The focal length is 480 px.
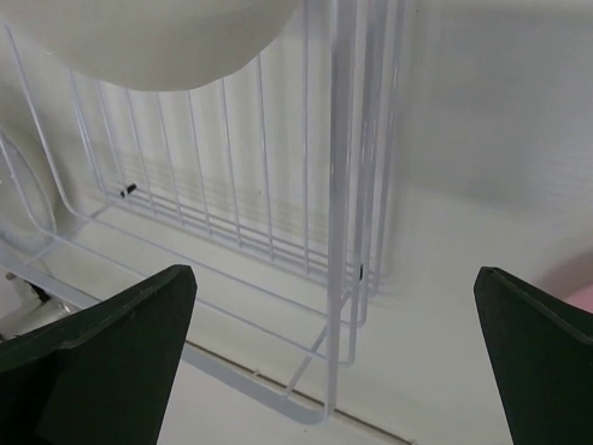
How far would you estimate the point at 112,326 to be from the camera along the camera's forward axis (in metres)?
0.101

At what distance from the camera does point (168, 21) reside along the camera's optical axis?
16.0 cm

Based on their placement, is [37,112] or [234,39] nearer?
[234,39]

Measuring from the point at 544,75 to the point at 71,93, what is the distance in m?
0.375

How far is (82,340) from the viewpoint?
0.092 metres

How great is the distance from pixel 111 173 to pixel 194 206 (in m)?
0.099

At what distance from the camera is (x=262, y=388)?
27.5 cm

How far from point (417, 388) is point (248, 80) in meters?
0.261

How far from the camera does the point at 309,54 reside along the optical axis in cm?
27.4

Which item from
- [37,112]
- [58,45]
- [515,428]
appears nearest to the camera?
[515,428]

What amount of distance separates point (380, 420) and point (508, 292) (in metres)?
0.331

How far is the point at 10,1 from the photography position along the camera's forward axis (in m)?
0.134

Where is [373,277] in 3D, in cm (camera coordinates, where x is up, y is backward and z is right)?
(-3.9, -33.0, 5.4)

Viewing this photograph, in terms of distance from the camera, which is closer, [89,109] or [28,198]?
[89,109]

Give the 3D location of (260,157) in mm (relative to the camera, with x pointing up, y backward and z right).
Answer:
(46, -335, -24)

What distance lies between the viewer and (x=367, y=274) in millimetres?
332

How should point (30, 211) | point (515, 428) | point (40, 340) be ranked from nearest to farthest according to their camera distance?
point (40, 340)
point (515, 428)
point (30, 211)

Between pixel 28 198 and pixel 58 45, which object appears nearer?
pixel 58 45

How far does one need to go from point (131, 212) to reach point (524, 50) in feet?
1.197

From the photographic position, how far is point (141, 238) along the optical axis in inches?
18.50

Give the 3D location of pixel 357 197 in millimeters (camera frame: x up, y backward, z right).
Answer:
(16, -296, 38)

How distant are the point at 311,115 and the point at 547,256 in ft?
0.530

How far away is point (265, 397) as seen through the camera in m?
0.271
